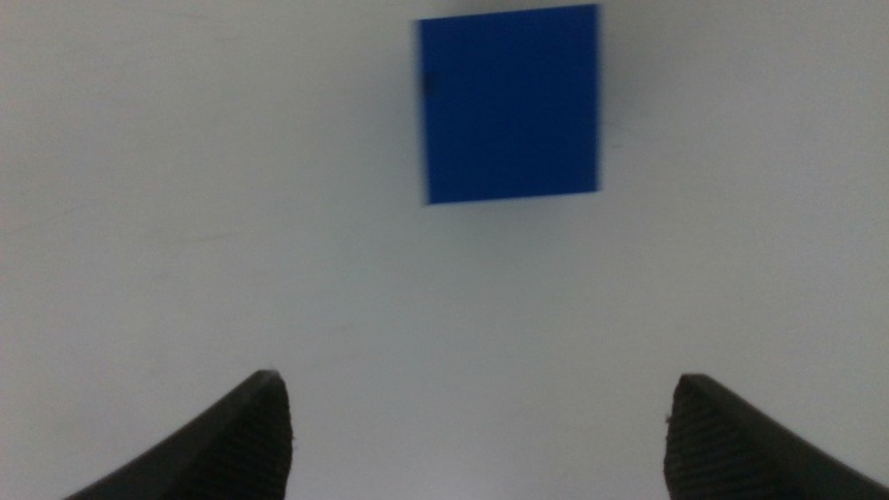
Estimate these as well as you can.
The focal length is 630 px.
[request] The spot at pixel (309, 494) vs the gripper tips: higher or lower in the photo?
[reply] lower
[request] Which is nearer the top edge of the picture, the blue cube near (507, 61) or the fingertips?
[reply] the blue cube near (507, 61)
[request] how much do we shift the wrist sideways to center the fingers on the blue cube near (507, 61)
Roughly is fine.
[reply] right: 1 cm
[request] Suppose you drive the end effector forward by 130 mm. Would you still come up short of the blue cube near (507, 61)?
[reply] no
